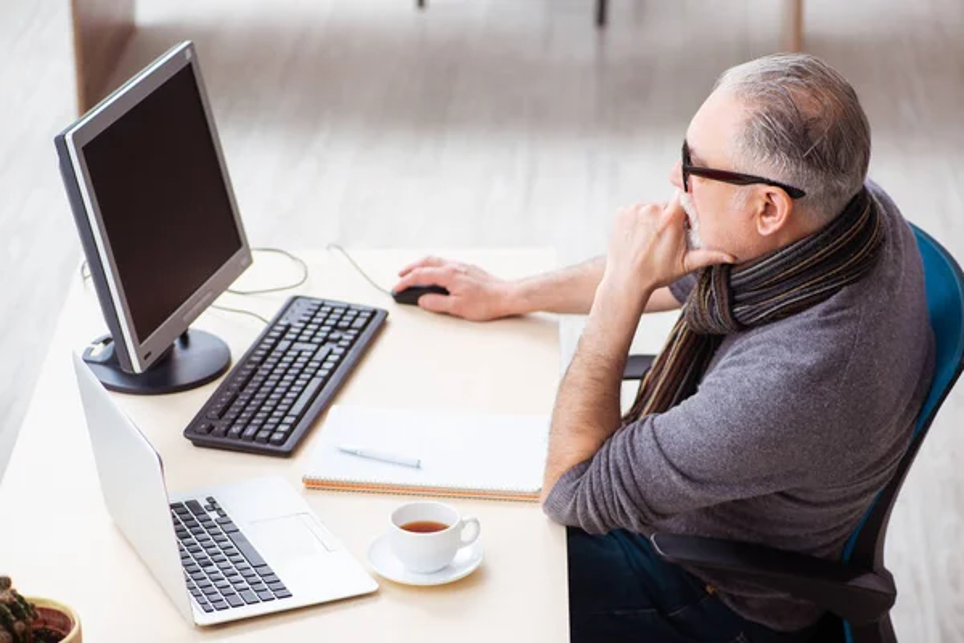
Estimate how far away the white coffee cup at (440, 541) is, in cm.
325.8
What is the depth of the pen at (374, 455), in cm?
351.2
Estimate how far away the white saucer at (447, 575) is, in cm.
327.9
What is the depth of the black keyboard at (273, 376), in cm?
371.8
